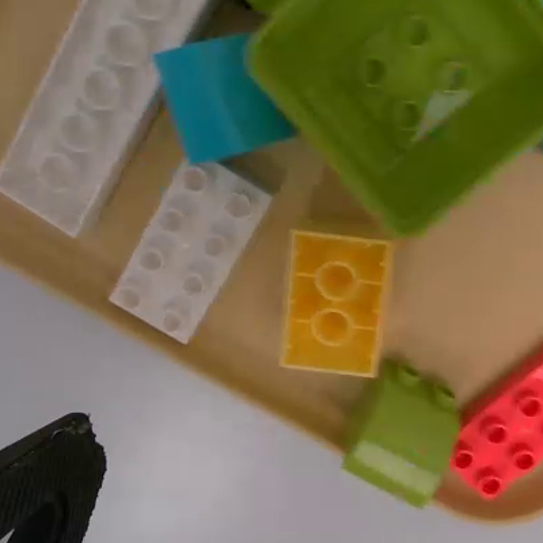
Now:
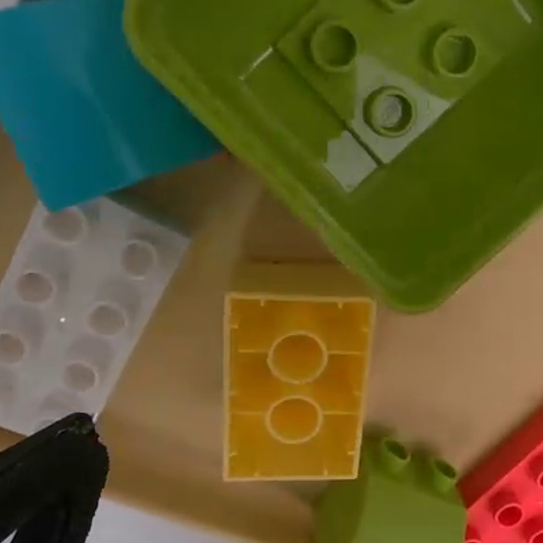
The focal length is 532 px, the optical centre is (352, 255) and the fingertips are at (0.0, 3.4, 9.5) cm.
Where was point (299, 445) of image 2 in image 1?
[335, 348]
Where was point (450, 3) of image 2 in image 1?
[448, 45]
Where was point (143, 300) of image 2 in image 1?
[239, 236]
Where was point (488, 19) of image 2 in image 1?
[475, 55]
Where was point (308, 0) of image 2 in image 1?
[356, 43]
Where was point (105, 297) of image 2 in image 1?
[215, 232]
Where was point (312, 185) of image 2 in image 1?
[354, 162]
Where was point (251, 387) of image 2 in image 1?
[304, 301]
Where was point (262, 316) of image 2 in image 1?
[315, 250]
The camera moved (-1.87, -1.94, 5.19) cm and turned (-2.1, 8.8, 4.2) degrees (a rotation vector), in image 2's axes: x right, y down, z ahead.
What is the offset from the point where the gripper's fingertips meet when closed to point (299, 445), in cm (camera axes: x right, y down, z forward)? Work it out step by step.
Match in image 1: (335, 348)
Lens distortion: small
Corrected for the turn = (335, 348) rotated by (2.1, -8.8, -4.2) degrees = (259, 333)
Parallax in y = 333 - 445 = -112 px
Pixels from centre = 333 - 255 = 78 px
Depth = (focal length * move down - pixels from centre * move ahead) / parallax = (532 * (-1.94) - 78 * 5.19) / (-112) = (-1032.08 - 404.82) / (-112) = -1436.9 / (-112) = 12.8 cm
Right of the camera = (x - centre x) * depth / focal length = (299 - 352) * 12.8 / 532 = -1.3 cm
Down from the camera = (y - centre y) * depth / focal length = (445 - 255) * 12.8 / 532 = 4.6 cm
From the fingertips = (right, down, depth) - fingertips = (-1.3, 4.6, 12.8) - (0.0, 3.4, 9.5) = (-1.3, 1.2, 3.3) cm
Would the fingertips close on that exact spot? no
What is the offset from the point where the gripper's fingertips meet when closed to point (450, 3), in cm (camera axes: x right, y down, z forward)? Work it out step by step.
Match in image 1: (448, 45)
Lens distortion: small
Corrected for the turn = (448, 45) rotated by (2.1, -8.8, -4.2) degrees = (350, 22)
Parallax in x = 350 - 450 = -100 px
Pixels from centre = 350 - 352 = -2 px
Depth = (focal length * move right - pixels from centre * move ahead) / parallax = (532 * (-1.87) - (-2) * 5.19) / (-100) = (-994.84 - (-10.38)) / (-100) = -984.46 / (-100) = 9.8 cm
Right of the camera = (x - centre x) * depth / focal length = (450 - 352) * 9.8 / 532 = 1.8 cm
Down from the camera = (y - centre y) * depth / focal length = (3 - 255) * 9.8 / 532 = -4.6 cm
From the fingertips = (right, down, depth) - fingertips = (1.8, -4.6, 9.8) - (0.0, 3.4, 9.5) = (1.8, -8.0, 0.3) cm
Would the fingertips close on that exact spot? no
